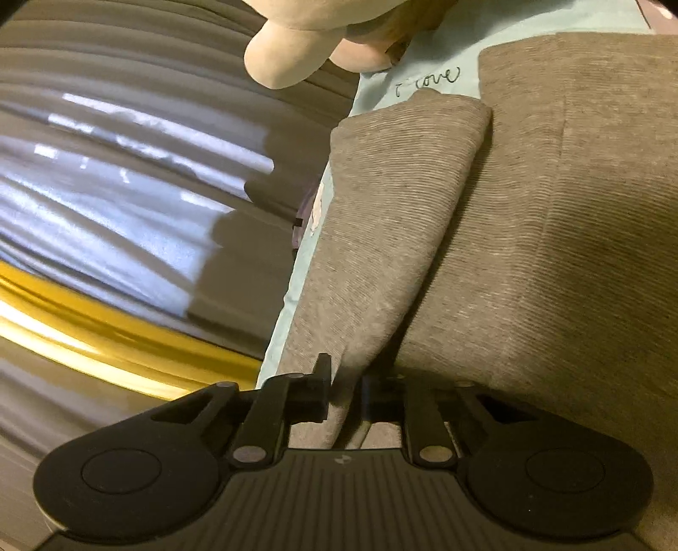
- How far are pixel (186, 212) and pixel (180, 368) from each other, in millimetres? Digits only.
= 491
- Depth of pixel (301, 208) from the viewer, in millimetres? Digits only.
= 986
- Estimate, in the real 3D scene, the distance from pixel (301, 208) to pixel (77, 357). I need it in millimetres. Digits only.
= 936
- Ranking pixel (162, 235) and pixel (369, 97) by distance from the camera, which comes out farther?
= pixel (162, 235)
